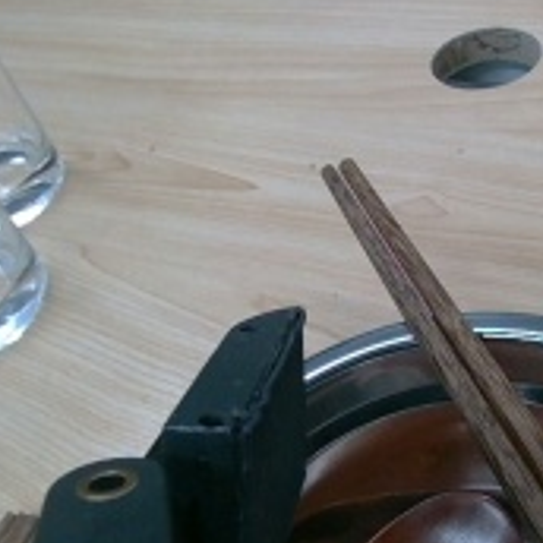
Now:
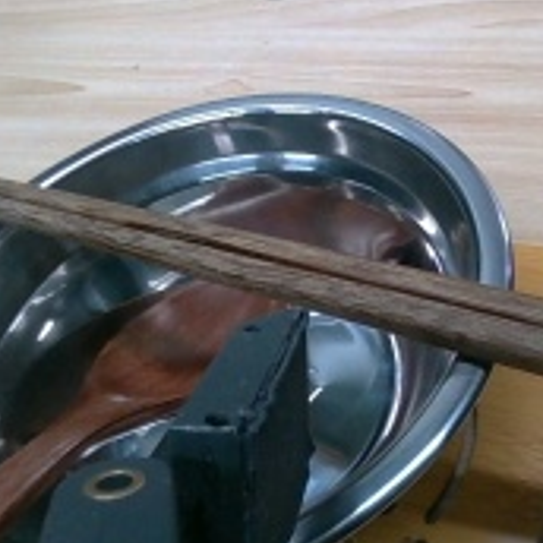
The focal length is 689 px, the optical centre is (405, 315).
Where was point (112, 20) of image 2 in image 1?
[284, 100]
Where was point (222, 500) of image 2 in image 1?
on the gripper
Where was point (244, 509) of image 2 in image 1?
on the gripper
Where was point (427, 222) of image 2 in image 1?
out of view
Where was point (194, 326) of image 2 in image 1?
out of view
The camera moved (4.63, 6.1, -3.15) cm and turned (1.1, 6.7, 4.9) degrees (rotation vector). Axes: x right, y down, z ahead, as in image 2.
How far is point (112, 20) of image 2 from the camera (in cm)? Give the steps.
Same point in image 1: (284, 100)
Lens distortion: small
Corrected for the turn = (284, 100) rotated by (-1.1, -6.7, -4.9) degrees = (182, 123)
Parallax in y = 123 - 20 = 103 px
Pixels from centre = 123 - 315 = -192 px
Depth = (focal length · move down - pixels from centre · move ahead) / parallax = (689 · 6.1 - (-192) · (-3.15)) / 103 = (4202.9 - 604.8) / 103 = 3598.1 / 103 = 34.9 cm
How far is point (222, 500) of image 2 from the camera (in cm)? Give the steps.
Same point in image 1: it moves with the camera, so can't triangulate
Estimated depth ≈ 7.2 cm
